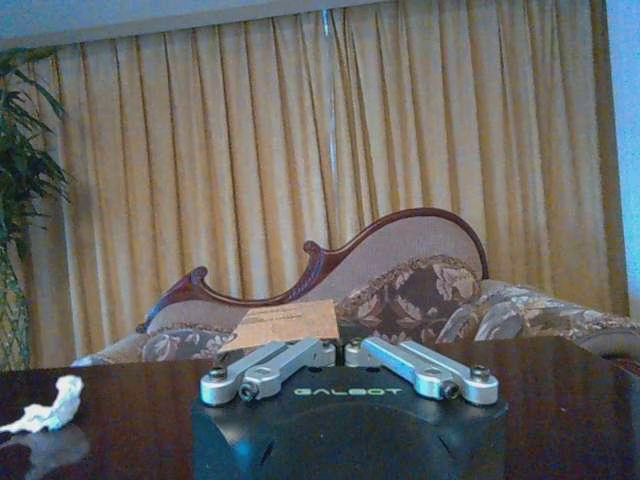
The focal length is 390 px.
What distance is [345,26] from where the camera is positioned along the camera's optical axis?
92.24 inches

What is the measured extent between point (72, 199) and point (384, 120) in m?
2.019

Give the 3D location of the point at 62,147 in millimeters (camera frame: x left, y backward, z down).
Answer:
(1608, -2454, -604)

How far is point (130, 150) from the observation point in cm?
243.3

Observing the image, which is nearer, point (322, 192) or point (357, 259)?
point (357, 259)

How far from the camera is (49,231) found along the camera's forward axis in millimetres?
2470

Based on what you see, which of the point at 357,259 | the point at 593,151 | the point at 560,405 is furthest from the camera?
the point at 593,151

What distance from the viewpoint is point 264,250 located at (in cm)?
239.5

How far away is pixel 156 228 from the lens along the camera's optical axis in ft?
8.019

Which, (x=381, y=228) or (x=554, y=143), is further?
(x=554, y=143)

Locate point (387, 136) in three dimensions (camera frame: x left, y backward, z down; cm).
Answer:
(-42.8, -235.4, -64.0)

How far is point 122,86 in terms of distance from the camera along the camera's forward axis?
2423 millimetres

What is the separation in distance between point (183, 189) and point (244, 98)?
0.673 metres

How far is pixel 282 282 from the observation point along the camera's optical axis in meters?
2.424

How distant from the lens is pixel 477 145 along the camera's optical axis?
2.292 m

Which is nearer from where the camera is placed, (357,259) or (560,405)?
(560,405)

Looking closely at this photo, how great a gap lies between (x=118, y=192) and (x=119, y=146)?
288 millimetres

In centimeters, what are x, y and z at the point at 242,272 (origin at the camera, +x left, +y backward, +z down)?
(45.6, -242.1, 18.4)

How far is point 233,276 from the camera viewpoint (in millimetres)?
2405

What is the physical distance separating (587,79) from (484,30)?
0.663 metres

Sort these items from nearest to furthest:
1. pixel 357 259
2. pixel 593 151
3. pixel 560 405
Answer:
pixel 560 405, pixel 357 259, pixel 593 151

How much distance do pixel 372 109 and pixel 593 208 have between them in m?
1.426

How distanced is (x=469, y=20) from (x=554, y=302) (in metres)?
1.859
